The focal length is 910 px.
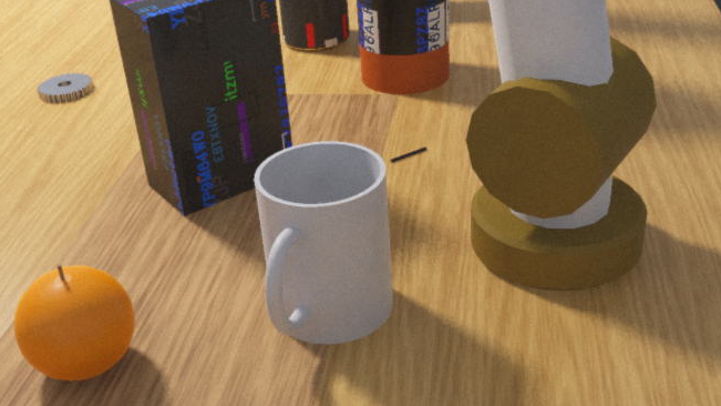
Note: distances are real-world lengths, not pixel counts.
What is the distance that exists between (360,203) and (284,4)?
50.1 cm

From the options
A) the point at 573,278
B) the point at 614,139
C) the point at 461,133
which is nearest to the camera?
the point at 614,139

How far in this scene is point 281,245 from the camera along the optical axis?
0.52m

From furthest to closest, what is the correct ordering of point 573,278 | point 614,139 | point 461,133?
point 461,133
point 573,278
point 614,139

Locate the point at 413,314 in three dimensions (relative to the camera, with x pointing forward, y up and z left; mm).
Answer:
(595, -72, -35)

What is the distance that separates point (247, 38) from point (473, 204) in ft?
0.69

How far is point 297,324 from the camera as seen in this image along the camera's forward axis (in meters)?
0.55

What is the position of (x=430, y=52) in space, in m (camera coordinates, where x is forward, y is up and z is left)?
(0.869, 0.142, -0.066)

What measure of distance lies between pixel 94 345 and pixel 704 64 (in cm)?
65.0

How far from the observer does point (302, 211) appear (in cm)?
52.3

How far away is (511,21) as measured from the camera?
0.55m

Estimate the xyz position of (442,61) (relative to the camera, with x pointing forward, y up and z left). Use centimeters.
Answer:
(88.5, 13.6, -7.9)

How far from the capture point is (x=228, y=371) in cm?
55.8

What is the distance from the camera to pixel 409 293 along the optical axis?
2.016 ft

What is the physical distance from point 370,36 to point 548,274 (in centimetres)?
35.7

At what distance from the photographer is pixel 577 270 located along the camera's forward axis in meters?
0.59

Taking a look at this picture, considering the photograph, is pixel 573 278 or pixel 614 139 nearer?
pixel 614 139

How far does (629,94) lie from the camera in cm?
58.1

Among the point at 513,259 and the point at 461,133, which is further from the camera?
the point at 461,133

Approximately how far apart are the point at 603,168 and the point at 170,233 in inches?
12.91

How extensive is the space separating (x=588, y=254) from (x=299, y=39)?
495 millimetres

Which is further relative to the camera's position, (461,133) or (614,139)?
(461,133)

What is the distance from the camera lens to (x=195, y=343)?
0.58 meters
